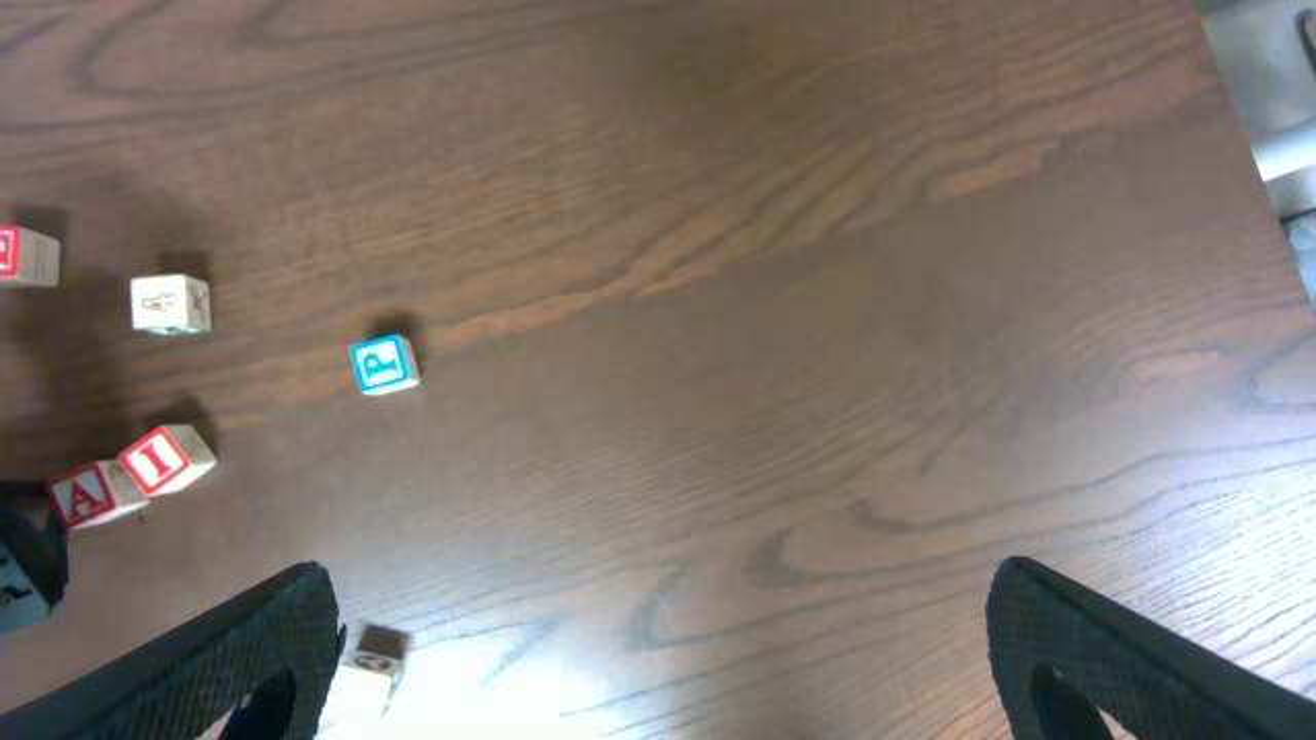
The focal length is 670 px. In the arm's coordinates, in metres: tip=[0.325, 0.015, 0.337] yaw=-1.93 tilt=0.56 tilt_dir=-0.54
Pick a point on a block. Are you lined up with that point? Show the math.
Block: pixel (171, 297)
Going straight down, the gripper lands at: (595, 482)
Gap right in the picture ≈ -0.252 m
Gap up in the picture ≈ 0.110 m
Picture right, in the arm's axes = (cos(yaw), sin(yaw)) = (cos(-1.93), sin(-1.93)) = (-0.352, -0.936)
Picture up, in the arm's axes = (-sin(yaw), cos(yaw)) = (0.936, -0.352)
Move = gap right × picture right + gap up × picture up = -0.252 × (-0.352, -0.936) + 0.110 × (0.936, -0.352) = (0.192, 0.197) m
New position = tip + move = (0.325, 0.015) + (0.192, 0.197) = (0.517, 0.212) m
Length of the move = √(0.192² + 0.197²) = 0.275 m
Lined up (within 0.02 m)? 0.275 ≥ 0.02, so no
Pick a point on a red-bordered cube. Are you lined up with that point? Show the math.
Red-bordered cube: pixel (93, 492)
Going straight down, the gripper lands at: (595, 482)
Gap right in the picture ≈ -0.286 m
Gap up in the picture ≈ -0.004 m
Picture right, in the arm's axes = (cos(yaw), sin(yaw)) = (cos(-1.93), sin(-1.93)) = (-0.352, -0.936)
Picture up, in the arm's axes = (-sin(yaw), cos(yaw)) = (0.936, -0.352)
Move = gap right × picture right + gap up × picture up = -0.286 × (-0.352, -0.936) + (-0.004) × (0.936, -0.352) = (0.097, 0.269) m
New position = tip + move = (0.325, 0.015) + (0.097, 0.269) = (0.422, 0.284) m
Length of the move = √(0.097² + 0.269²) = 0.286 m
Lined up (within 0.02 m)? 0.286 ≥ 0.02, so no
